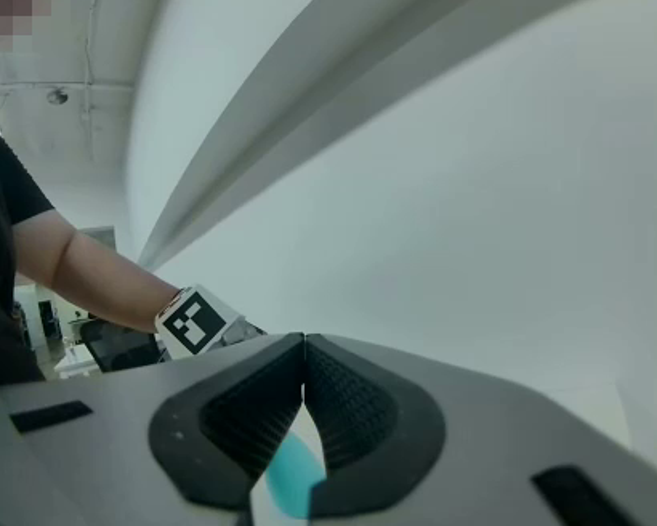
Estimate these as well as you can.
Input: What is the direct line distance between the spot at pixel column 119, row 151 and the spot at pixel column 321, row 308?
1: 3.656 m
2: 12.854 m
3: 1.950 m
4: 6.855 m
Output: 1
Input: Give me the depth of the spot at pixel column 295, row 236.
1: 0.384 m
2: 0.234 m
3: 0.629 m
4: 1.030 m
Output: 3
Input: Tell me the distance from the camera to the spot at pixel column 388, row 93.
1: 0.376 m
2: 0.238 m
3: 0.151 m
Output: 1
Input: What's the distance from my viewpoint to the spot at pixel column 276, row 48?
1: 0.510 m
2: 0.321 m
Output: 2
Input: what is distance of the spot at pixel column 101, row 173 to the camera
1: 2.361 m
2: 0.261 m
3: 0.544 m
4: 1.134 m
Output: 1
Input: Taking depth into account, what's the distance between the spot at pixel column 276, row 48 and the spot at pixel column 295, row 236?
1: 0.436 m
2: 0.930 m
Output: 1
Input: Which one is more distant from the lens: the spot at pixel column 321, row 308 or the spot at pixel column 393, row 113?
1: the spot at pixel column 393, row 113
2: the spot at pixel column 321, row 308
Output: 2
